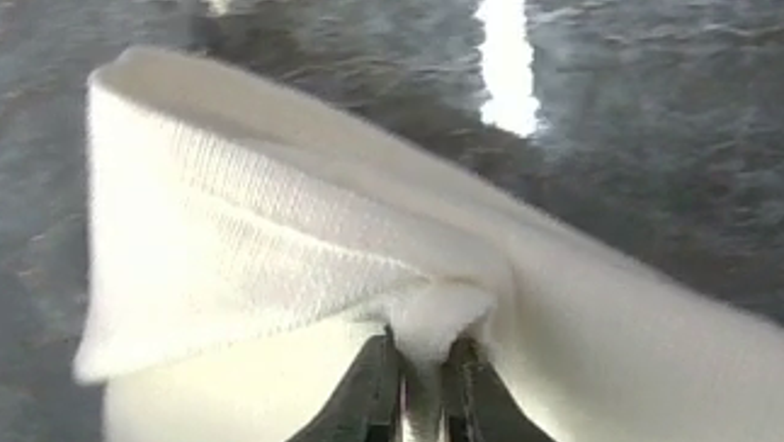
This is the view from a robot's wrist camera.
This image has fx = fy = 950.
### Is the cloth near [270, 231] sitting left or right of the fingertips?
Left.

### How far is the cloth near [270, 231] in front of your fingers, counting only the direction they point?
~29 mm.

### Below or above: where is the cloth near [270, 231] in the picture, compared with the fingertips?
Above.

